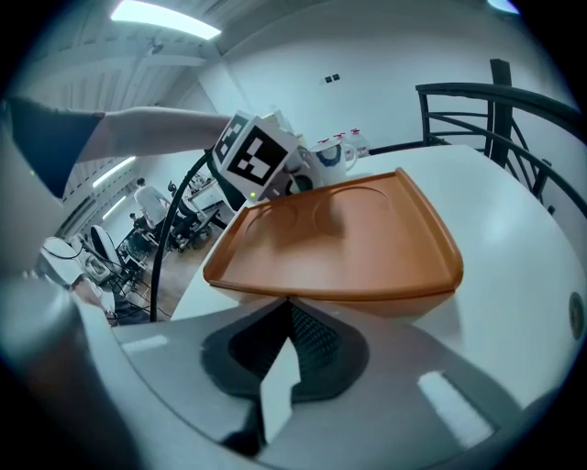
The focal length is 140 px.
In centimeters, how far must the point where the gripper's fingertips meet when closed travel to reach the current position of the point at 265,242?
7.6

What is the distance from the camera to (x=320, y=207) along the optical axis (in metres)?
0.165

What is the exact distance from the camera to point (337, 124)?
6.106 feet

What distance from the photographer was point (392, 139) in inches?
69.32

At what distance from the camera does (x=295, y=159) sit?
0.165 metres

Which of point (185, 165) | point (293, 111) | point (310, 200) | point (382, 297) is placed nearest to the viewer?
point (382, 297)

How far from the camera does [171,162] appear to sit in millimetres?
2721

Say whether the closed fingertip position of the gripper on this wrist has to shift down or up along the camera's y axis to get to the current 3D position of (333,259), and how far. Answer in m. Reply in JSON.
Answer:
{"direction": "up", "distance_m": 0.030}

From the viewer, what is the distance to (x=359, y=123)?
5.769ft

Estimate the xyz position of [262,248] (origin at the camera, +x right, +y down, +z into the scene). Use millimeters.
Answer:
(-35, 19, 160)

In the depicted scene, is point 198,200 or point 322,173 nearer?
point 322,173

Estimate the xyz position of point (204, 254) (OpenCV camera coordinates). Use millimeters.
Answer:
(-1489, 388, 2120)

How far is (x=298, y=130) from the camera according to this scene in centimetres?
205.7

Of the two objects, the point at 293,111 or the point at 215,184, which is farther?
the point at 215,184

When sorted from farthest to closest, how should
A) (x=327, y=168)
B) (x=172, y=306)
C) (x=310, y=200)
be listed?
(x=172, y=306) > (x=327, y=168) > (x=310, y=200)

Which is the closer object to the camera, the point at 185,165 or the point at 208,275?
the point at 208,275

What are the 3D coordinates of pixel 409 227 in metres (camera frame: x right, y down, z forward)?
(0.099, -0.004, 0.097)

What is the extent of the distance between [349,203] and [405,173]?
0.241 ft

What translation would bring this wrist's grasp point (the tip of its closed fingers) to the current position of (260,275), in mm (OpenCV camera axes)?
(-25, -9, 27)

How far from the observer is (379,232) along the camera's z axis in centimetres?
10.8

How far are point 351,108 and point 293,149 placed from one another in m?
2.537

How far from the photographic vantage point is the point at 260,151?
13.1 centimetres

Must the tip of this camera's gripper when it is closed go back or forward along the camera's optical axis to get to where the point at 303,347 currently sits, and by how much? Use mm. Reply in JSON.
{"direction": "back", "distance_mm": 24}

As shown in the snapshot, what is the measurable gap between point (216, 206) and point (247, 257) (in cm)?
397.6

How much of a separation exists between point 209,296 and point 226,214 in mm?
2986

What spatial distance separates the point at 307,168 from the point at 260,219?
0.110 meters
